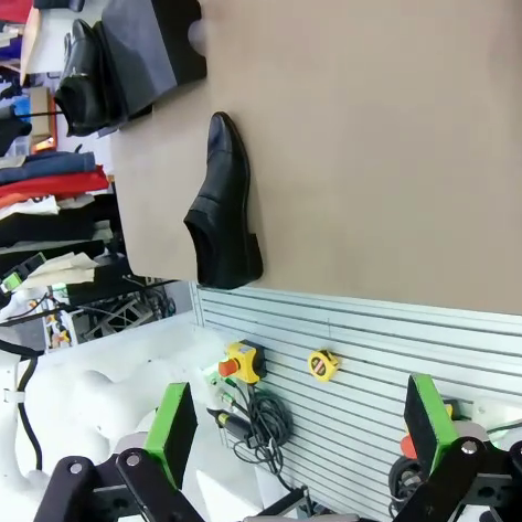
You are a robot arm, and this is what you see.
Would the yellow tape measure go between two walls 4 centimeters apart?
No.

